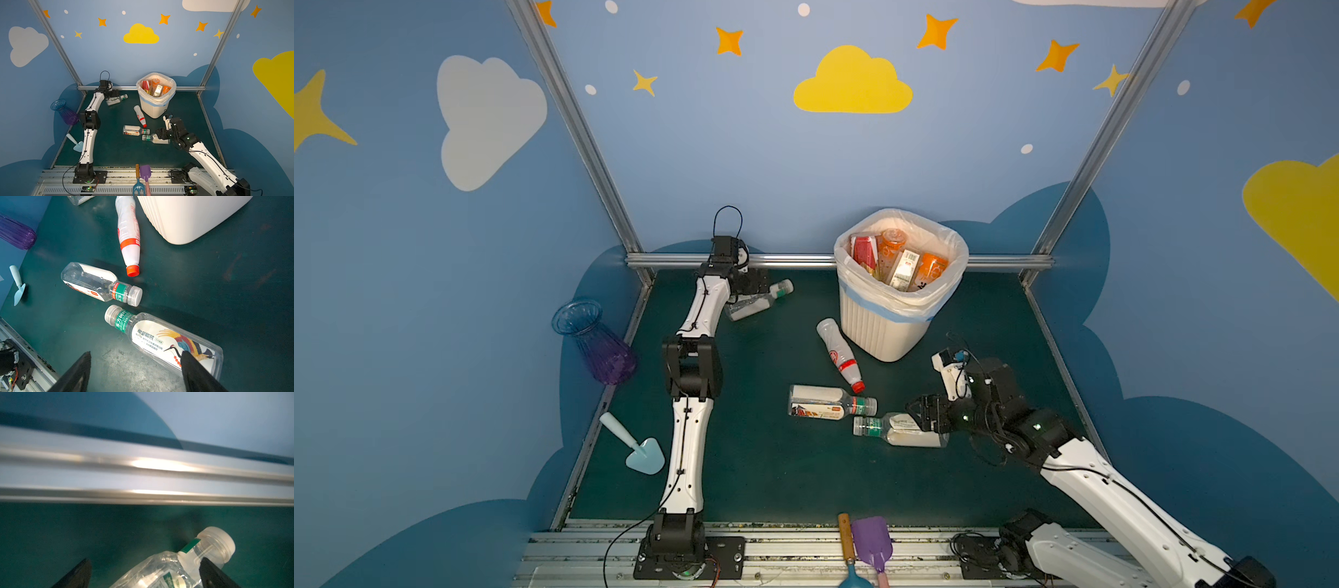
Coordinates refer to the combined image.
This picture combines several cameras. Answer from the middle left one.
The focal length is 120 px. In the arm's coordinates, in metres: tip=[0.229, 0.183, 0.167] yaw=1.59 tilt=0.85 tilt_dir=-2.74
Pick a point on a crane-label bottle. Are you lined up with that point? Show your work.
Crane-label bottle: at (164, 337)
Going straight down, the gripper lands at: (156, 346)
Gap right in the image ≈ 0.013 m
Gap up in the image ≈ 0.011 m
Image right, in the arm's axes = (cos(yaw), sin(yaw)) = (cos(1.59), sin(1.59)) = (-0.019, 1.000)
Image up, in the arm's axes = (-sin(yaw), cos(yaw)) = (-1.000, -0.019)
Move = gap right × image right + gap up × image up = 0.013 × (-0.019, 1.000) + 0.011 × (-1.000, -0.019) = (-0.011, 0.013) m
Goal = tip + move = (0.229, 0.183) + (-0.011, 0.013) = (0.218, 0.196) m
Length of the move = √((-0.011)² + 0.013²) = 0.017 m
Lined up (within 0.02 m)? 0.017 < 0.02, so yes
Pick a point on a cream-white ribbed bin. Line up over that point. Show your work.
Cream-white ribbed bin: at (191, 219)
Going straight down, the gripper lands at: (156, 346)
Gap right in the image ≈ 0.074 m
Gap up in the image ≈ 0.185 m
Image right, in the arm's axes = (cos(yaw), sin(yaw)) = (cos(1.59), sin(1.59)) = (-0.019, 1.000)
Image up, in the arm's axes = (-sin(yaw), cos(yaw)) = (-1.000, -0.019)
Move = gap right × image right + gap up × image up = 0.074 × (-0.019, 1.000) + 0.185 × (-1.000, -0.019) = (-0.186, 0.070) m
Goal = tip + move = (0.229, 0.183) + (-0.186, 0.070) = (0.043, 0.253) m
Length of the move = √((-0.186)² + 0.070²) = 0.199 m
Already lined up (within 0.02 m)? 0.199 ≥ 0.02, so no
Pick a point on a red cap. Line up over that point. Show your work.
Red cap: at (132, 271)
Going straight down, the gripper lands at: (156, 346)
Gap right in the image ≈ -0.051 m
Gap up in the image ≈ 0.144 m
Image right, in the arm's axes = (cos(yaw), sin(yaw)) = (cos(1.59), sin(1.59)) = (-0.019, 1.000)
Image up, in the arm's axes = (-sin(yaw), cos(yaw)) = (-1.000, -0.019)
Move = gap right × image right + gap up × image up = -0.051 × (-0.019, 1.000) + 0.144 × (-1.000, -0.019) = (-0.143, -0.054) m
Goal = tip + move = (0.229, 0.183) + (-0.143, -0.054) = (0.086, 0.129) m
Length of the move = √((-0.143)² + (-0.054)²) = 0.153 m
Already lined up (within 0.02 m)? 0.153 ≥ 0.02, so no
